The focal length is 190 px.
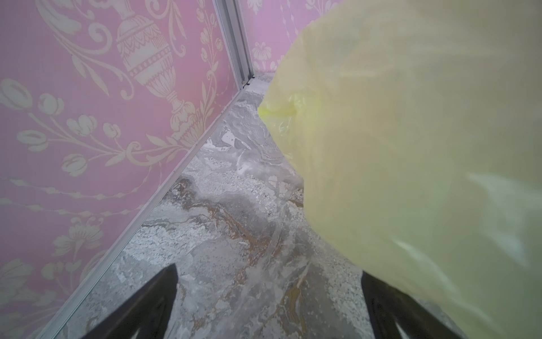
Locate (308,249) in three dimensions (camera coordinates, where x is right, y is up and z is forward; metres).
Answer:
(0.038, -0.072, 0.178)

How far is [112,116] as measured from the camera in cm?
24.5

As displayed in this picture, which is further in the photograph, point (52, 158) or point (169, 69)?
point (169, 69)

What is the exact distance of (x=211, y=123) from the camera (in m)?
0.422

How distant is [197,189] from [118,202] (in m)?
0.126

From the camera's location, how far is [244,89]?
41.8cm

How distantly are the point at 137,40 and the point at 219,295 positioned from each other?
1.020ft

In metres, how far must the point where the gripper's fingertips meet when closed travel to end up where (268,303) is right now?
0.083

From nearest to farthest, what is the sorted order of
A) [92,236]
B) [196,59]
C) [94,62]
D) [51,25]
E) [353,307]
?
1. [353,307]
2. [51,25]
3. [94,62]
4. [92,236]
5. [196,59]

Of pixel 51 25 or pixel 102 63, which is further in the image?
pixel 102 63

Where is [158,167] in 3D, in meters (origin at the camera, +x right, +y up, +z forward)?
(-0.185, -0.001, 0.318)

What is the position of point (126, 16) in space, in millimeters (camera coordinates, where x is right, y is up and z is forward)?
(-181, 178, 242)

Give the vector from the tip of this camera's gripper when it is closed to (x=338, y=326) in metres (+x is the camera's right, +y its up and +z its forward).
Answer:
(0.052, -0.060, 0.047)

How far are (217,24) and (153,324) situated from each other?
45.5 cm

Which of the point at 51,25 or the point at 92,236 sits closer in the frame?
the point at 51,25

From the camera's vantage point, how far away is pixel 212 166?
268 millimetres

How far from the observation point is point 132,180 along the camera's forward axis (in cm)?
28.2

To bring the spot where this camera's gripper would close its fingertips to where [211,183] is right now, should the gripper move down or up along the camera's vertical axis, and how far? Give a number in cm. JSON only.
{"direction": "up", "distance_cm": 3.0}

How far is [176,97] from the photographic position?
1.077ft

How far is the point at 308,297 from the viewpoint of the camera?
155 millimetres

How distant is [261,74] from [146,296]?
0.420 metres

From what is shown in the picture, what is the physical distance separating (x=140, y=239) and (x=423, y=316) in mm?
249

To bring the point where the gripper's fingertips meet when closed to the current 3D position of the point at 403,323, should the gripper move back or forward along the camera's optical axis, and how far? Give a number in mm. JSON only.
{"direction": "back", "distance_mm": 28}

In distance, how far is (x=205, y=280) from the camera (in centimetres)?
17.6

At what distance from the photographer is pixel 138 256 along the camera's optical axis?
0.662ft

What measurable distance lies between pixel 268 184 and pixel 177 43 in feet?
0.887

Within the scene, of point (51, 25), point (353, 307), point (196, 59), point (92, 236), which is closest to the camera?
point (353, 307)
